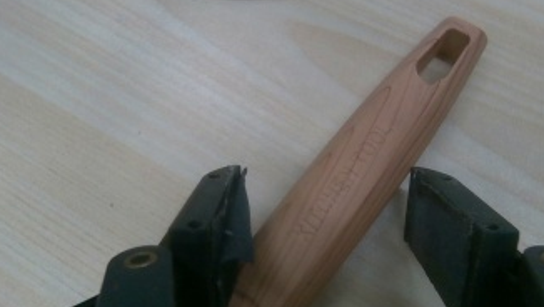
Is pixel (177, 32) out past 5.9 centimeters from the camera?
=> yes
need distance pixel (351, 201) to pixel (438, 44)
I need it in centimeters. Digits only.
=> 6.1
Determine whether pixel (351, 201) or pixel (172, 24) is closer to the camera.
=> pixel (351, 201)
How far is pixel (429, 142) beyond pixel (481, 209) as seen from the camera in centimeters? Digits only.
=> 4.8
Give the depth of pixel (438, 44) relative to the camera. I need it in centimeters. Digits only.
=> 11.7
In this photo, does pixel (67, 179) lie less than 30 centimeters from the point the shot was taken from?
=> yes
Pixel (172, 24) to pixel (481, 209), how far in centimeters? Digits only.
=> 11.9
